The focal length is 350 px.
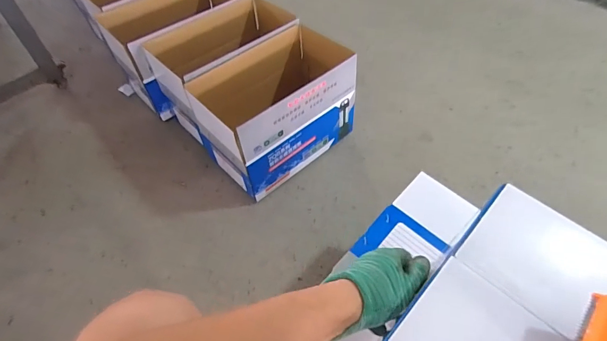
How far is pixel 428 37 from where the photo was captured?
51.03 inches

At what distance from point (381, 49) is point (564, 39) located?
2.493 feet

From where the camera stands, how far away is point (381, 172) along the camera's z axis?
1.01 meters

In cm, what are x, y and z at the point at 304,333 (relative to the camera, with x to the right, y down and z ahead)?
(0.1, 14.2, 30.0)

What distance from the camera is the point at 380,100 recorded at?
3.896ft

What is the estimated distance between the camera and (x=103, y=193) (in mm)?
964

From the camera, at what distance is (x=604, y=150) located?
103.6 cm

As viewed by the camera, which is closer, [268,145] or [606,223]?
[268,145]

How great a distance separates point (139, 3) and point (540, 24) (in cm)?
154.7

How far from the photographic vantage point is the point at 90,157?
3.442ft

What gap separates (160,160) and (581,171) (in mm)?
1245

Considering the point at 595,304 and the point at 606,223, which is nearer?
the point at 595,304

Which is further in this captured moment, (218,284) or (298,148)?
(298,148)

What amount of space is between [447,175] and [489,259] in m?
0.71

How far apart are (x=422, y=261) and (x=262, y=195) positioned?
60.3cm

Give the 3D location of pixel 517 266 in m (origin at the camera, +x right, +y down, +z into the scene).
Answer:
(0.201, 0.090, 0.324)

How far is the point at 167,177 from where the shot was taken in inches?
39.46

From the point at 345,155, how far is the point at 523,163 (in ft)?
1.75

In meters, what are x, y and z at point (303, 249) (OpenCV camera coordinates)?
(0.001, 0.203, 0.887)

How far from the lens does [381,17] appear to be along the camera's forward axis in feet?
4.32

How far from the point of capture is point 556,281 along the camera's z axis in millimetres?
312

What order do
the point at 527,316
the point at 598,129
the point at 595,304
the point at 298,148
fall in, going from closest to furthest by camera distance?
the point at 595,304 < the point at 527,316 < the point at 298,148 < the point at 598,129

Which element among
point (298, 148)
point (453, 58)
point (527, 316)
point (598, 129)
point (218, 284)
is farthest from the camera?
point (453, 58)
